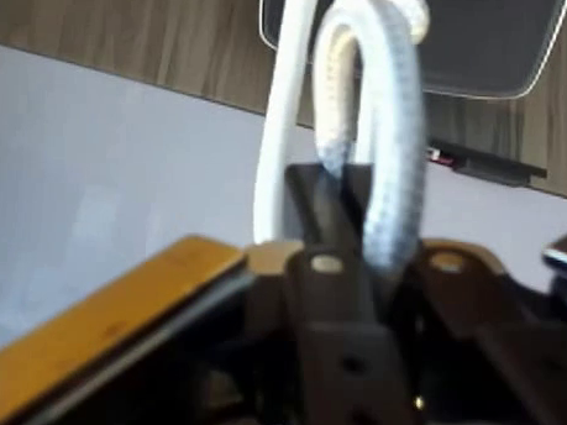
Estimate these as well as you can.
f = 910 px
* **nearer item, the spot at 482,117 vs the spot at 258,283:** The spot at 258,283.
* **nearer item, the spot at 554,206 vs the spot at 109,267:** The spot at 109,267.
* **nearer item, the spot at 446,192 vs the spot at 129,151:** The spot at 129,151.
* **Euclidean distance the spot at 109,267 to the spot at 258,283:** 1.26 metres.
* **Euclidean distance the spot at 446,192 to the spot at 554,206:** 0.21 metres.
* **measured depth of the spot at 38,32:** 1.42 metres.
* **spatial distance the spot at 38,32 to the spot at 129,151:** 0.25 metres.
